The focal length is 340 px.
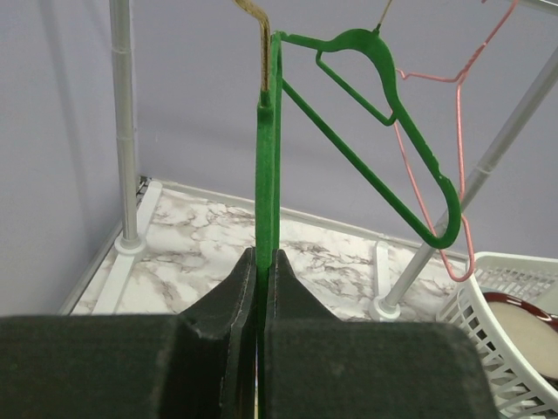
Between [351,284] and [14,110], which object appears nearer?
[14,110]

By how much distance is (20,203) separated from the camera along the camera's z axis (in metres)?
0.41

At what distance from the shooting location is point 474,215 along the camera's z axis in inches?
32.24

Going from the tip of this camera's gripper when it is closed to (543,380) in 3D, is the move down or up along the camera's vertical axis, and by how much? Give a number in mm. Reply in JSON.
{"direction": "down", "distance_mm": 212}

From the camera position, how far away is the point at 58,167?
474mm

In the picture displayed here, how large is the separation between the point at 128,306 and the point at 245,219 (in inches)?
12.38

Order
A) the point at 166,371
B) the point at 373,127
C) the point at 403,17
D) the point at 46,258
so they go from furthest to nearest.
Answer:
the point at 373,127 → the point at 403,17 → the point at 46,258 → the point at 166,371

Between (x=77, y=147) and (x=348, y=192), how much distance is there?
55.8cm

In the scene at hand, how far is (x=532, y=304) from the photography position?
760mm

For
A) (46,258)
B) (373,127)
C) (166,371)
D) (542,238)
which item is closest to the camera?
(166,371)

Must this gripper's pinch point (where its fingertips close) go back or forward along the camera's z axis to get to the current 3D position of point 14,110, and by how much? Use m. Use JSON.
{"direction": "forward", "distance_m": 0.218}

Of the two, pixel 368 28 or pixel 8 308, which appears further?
pixel 368 28

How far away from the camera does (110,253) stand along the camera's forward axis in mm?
634

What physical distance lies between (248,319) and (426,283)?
2.612 feet

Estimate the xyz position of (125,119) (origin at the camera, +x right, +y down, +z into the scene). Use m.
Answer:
(-0.209, -0.126, 0.453)

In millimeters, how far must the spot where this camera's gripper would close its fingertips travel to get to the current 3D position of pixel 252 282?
47

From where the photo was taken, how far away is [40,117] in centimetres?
41.1

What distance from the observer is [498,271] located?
0.69 m

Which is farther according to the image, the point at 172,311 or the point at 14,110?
the point at 172,311

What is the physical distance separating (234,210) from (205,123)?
0.677 ft

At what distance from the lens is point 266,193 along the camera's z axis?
4.66 inches

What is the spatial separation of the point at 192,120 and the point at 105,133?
188mm

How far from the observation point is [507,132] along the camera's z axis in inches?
16.39

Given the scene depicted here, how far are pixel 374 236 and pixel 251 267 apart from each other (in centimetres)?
78.0

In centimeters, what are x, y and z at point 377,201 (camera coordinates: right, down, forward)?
(23.2, -3.0, 81.9)

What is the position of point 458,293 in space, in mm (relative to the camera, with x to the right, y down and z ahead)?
(330, 149, 632)

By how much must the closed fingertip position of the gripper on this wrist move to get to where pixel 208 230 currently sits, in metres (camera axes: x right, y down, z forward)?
(-0.150, 0.018, 0.587)
